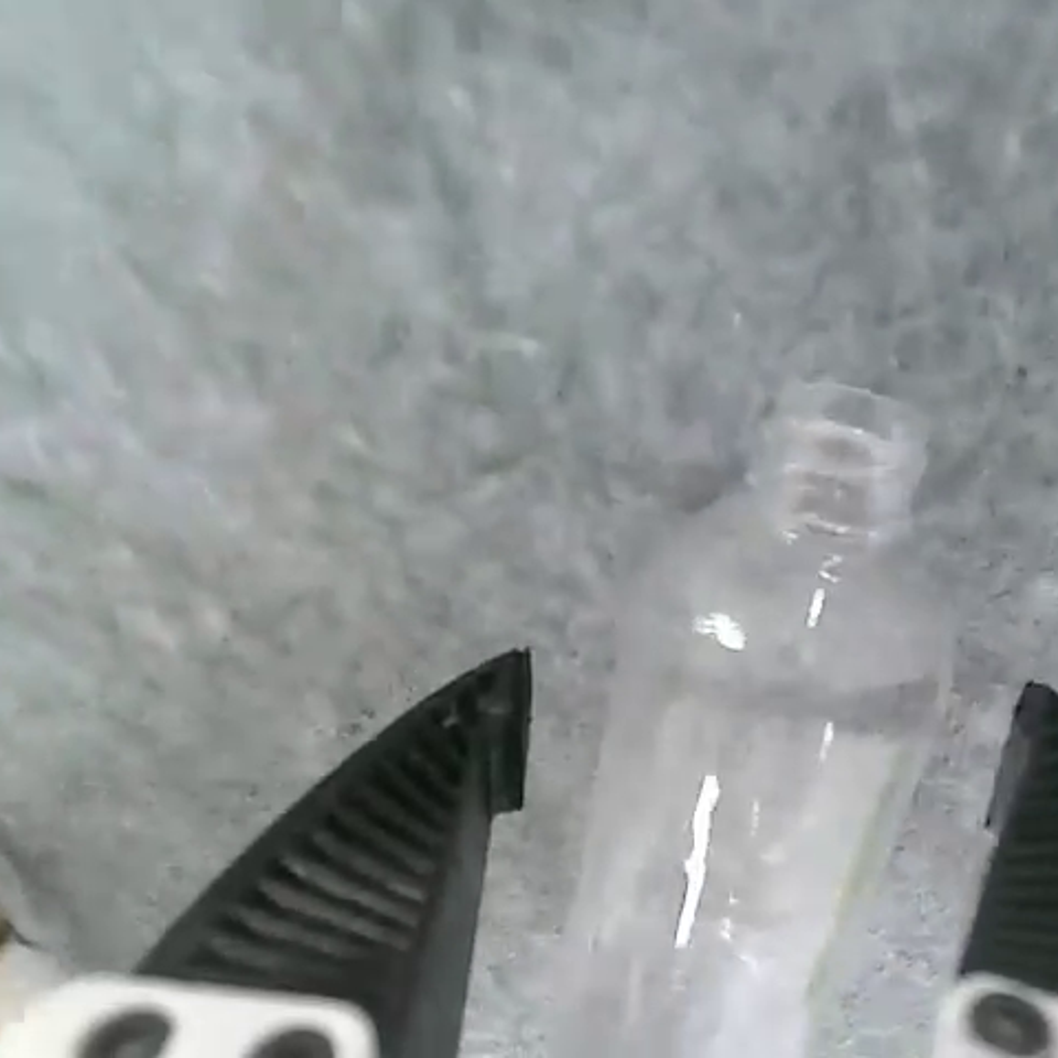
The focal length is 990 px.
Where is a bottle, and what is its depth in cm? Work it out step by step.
Position in the image: (779, 699)
Opposite edges: (609, 706), (924, 760)
Size in pixels = √((924 - 609)² + (760 - 706)²) = 320 px
Actual size ≈ 5.1 cm
Distance from the camera = focal length × actual size / size in pixels = 990 × 5.1 / 320 = 15.8 cm
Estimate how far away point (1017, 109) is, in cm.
12.3
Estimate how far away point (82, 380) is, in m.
0.148
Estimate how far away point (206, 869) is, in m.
0.188
